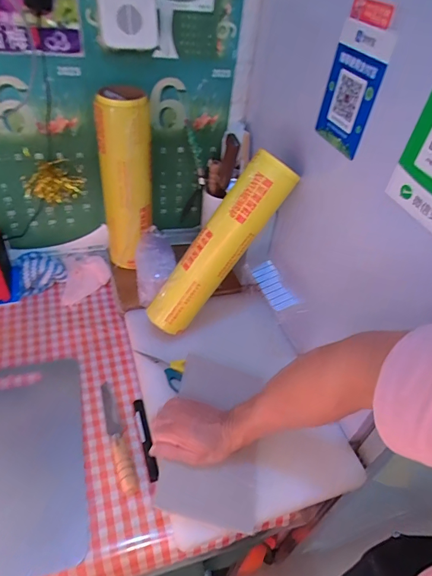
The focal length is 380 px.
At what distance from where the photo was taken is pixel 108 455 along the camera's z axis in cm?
61.0

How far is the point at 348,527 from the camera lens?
116.3 centimetres

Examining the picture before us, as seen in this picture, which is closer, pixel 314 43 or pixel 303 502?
pixel 303 502

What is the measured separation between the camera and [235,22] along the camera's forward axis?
0.763 m

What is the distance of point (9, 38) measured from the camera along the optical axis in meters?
0.652

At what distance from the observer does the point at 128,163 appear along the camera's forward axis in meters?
0.738

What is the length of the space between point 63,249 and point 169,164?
0.325 meters

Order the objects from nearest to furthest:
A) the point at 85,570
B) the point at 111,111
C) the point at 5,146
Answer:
the point at 85,570, the point at 111,111, the point at 5,146

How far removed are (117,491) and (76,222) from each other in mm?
591

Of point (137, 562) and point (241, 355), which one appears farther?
point (241, 355)

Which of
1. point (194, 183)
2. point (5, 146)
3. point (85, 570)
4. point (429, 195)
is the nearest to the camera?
point (429, 195)

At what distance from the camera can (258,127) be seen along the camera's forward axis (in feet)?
3.340

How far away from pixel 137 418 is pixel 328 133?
55.9cm

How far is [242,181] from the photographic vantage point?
0.659 m

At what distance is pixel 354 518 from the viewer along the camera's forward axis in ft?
3.808

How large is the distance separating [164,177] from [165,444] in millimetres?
619

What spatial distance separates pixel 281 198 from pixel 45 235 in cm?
55.9

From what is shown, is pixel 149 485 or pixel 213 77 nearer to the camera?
pixel 149 485

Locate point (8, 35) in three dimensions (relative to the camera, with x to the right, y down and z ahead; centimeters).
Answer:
(-35.1, -42.5, 64.9)

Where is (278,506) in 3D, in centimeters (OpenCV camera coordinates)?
(9.1, 32.1, 56.5)

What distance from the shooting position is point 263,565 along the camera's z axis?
1152 millimetres

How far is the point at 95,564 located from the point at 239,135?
0.841 meters

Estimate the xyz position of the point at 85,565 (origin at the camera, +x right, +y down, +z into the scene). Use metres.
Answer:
(-0.173, 0.369, 0.511)
